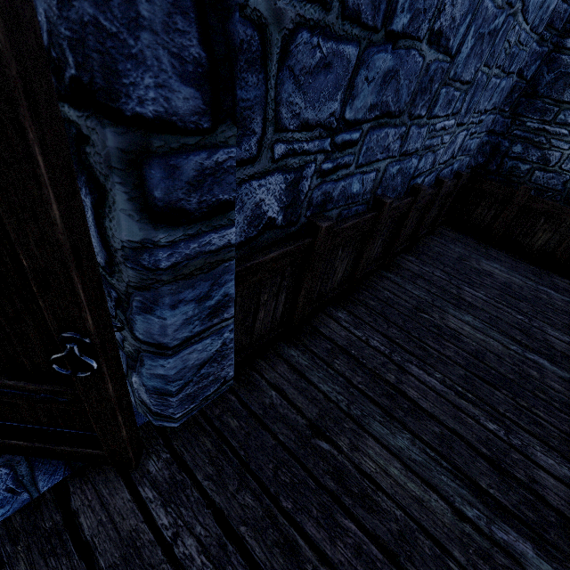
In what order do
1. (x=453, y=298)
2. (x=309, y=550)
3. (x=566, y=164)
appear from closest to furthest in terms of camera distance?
(x=309, y=550), (x=453, y=298), (x=566, y=164)

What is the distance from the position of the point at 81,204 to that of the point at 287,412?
176 cm

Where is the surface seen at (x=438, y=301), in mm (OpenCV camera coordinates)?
(1878, 201, 3484)

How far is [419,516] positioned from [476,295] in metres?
3.03

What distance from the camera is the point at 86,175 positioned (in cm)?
81

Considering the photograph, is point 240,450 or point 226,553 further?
point 240,450

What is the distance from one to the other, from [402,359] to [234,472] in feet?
5.62

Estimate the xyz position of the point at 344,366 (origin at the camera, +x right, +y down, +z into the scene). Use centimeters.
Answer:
(50, 69, 241)

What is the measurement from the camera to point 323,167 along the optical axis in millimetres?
1739

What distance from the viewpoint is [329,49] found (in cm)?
128

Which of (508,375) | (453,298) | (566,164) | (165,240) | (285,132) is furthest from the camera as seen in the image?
(566,164)

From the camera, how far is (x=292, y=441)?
72.7 inches

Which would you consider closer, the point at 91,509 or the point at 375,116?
the point at 91,509

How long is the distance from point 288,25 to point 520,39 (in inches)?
160

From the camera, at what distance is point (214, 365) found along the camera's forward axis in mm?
1520

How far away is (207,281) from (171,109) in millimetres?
597

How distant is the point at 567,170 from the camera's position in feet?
15.4

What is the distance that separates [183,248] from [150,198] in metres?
0.20

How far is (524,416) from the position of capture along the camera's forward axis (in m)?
2.36

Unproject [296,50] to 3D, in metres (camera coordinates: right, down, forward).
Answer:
(0.05, -0.95, 1.15)

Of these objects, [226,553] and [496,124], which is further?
[496,124]

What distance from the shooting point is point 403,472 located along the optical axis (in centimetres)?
183

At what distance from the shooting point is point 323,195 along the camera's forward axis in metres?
1.91
